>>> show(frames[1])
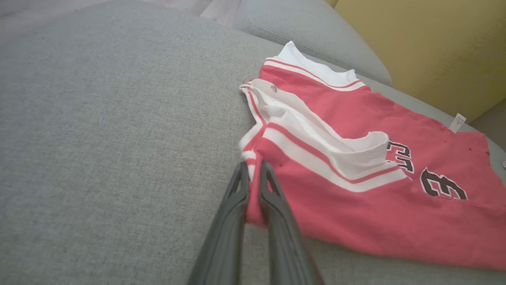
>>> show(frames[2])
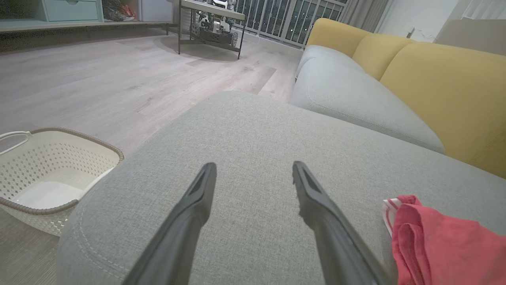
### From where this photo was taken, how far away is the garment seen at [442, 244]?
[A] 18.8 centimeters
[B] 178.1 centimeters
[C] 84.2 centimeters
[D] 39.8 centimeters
A

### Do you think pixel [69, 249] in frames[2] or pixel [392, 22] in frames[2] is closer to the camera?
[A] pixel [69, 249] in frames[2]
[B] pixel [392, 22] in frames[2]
A

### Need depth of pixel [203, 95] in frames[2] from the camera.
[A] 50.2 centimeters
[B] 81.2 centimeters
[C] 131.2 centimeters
C

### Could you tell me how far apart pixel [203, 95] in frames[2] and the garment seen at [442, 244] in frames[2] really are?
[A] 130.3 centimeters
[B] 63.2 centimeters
A

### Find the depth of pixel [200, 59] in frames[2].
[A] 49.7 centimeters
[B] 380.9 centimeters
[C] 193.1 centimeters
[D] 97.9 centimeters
C

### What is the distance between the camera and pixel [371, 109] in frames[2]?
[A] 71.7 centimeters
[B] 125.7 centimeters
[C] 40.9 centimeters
A

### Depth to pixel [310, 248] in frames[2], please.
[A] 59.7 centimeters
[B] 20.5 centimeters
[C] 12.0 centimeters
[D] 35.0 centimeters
B

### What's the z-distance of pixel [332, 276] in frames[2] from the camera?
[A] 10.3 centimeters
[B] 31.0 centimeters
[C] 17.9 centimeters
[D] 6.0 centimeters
D

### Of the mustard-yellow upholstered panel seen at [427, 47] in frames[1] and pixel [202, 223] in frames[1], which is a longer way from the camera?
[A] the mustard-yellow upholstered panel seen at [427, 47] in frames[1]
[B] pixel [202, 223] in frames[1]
A

